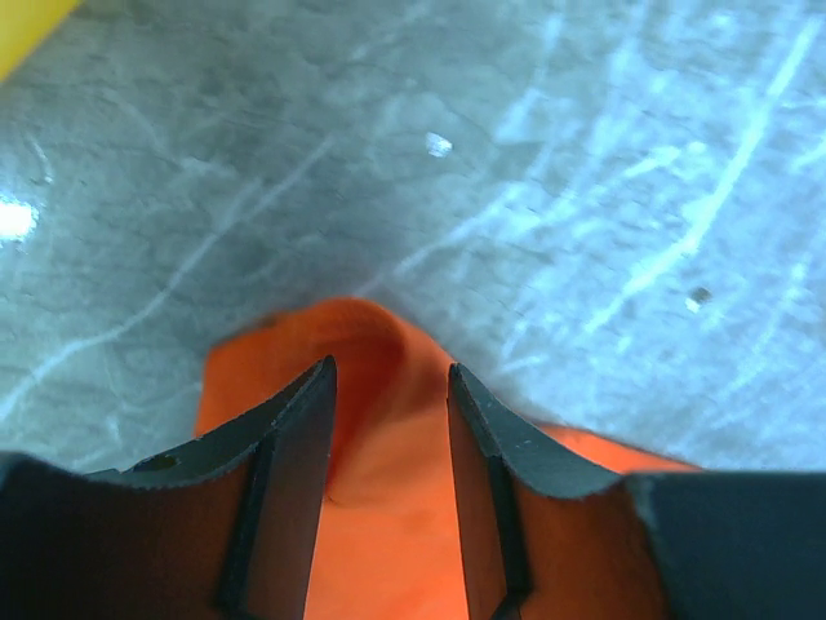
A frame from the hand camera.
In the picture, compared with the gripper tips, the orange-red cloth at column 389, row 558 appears lower.
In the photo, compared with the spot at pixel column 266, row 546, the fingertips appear higher.
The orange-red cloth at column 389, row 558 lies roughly 128 millimeters from the fingertips.
